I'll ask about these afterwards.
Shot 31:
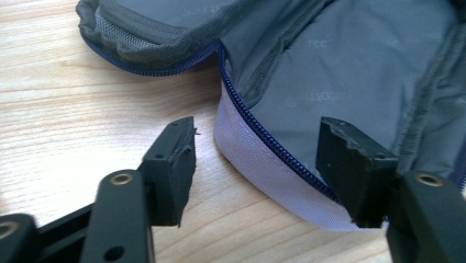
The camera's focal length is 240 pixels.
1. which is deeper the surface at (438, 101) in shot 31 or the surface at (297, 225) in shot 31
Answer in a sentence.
Depth comparison of the surface at (438, 101) in shot 31 and the surface at (297, 225) in shot 31: the farther is the surface at (438, 101) in shot 31.
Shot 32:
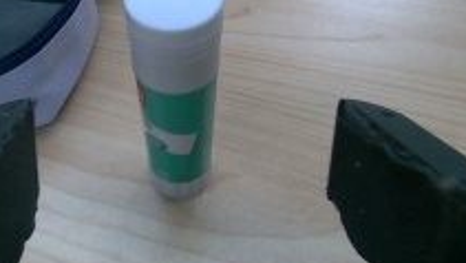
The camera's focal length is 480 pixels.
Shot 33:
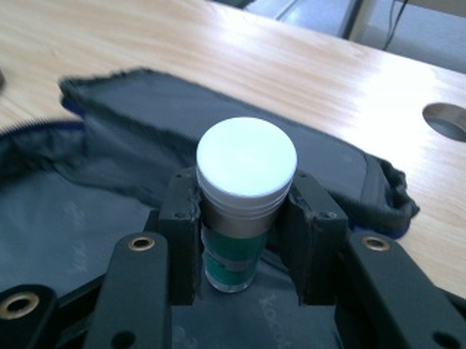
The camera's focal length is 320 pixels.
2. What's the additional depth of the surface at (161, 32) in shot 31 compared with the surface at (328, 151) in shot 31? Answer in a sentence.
The camera's distance to the surface at (161, 32) in shot 31 is greater than its distance to the surface at (328, 151) in shot 31 by 2.3 centimetres.
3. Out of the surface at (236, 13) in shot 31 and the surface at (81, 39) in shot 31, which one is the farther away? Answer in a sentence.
Between the surface at (236, 13) in shot 31 and the surface at (81, 39) in shot 31, the one lying at greater depth is the surface at (81, 39) in shot 31.
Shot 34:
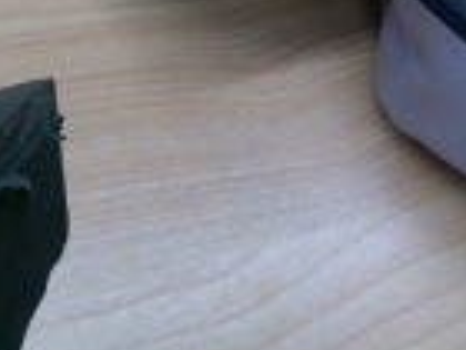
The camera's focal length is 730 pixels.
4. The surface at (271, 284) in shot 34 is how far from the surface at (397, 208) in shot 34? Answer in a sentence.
As the crow flies, the surface at (397, 208) in shot 34 to the surface at (271, 284) in shot 34 is 3.7 centimetres.
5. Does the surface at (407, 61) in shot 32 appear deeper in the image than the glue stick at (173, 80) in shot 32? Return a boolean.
true
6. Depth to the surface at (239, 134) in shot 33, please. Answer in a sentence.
The depth of the surface at (239, 134) in shot 33 is 8.5 centimetres.
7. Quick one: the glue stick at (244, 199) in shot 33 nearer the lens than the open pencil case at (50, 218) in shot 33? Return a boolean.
true
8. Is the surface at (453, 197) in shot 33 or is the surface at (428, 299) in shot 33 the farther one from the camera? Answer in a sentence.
Of the surface at (453, 197) in shot 33 and the surface at (428, 299) in shot 33, the one sitting further away is the surface at (453, 197) in shot 33.
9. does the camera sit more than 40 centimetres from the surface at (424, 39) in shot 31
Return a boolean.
false
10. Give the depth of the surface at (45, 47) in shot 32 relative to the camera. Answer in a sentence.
In camera coordinates, the surface at (45, 47) in shot 32 has a depth of 18.2 centimetres.
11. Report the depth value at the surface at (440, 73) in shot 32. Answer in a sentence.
The distance from the camera to the surface at (440, 73) in shot 32 comes out to 23.8 centimetres.
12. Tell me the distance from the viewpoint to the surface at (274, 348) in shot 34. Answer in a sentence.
The distance from the camera to the surface at (274, 348) in shot 34 is 16.3 centimetres.
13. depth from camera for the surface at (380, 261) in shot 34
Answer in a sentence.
The z-distance from the camera to the surface at (380, 261) in shot 34 is 17.2 centimetres.
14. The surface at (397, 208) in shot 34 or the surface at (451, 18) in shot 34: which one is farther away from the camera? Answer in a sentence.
Checking the surface at (397, 208) in shot 34 against the surface at (451, 18) in shot 34, the farther from the camera turns out to be the surface at (397, 208) in shot 34.
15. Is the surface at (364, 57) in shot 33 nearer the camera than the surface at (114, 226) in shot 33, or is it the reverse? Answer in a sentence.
The nearer to the camera, of the surface at (364, 57) in shot 33 and the surface at (114, 226) in shot 33, is the surface at (114, 226) in shot 33.
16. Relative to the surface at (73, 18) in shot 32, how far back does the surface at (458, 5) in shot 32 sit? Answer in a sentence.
The surface at (458, 5) in shot 32 sits deeper in the scene than the surface at (73, 18) in shot 32, by 6.8 centimetres.
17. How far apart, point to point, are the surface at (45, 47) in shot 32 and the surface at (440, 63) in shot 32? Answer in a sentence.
A straight line from the surface at (45, 47) in shot 32 to the surface at (440, 63) in shot 32 would be 17.9 centimetres long.
